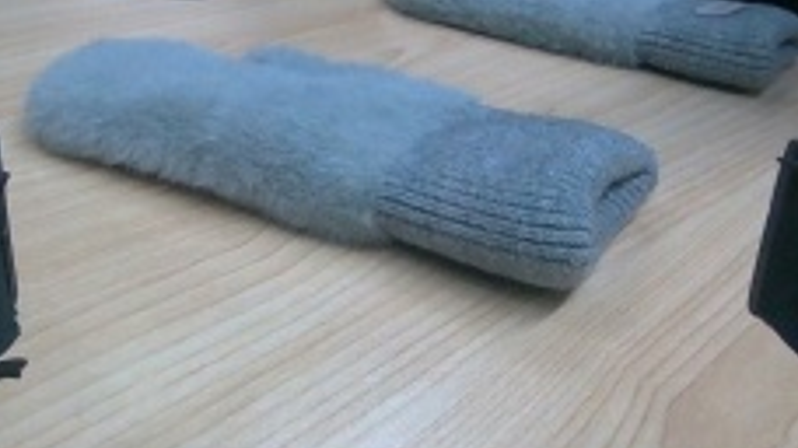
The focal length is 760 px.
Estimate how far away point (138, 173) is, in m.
0.273
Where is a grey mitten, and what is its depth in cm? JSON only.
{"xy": [358, 152], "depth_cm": 23.4}
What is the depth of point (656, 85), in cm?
36.2
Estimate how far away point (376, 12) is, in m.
0.457
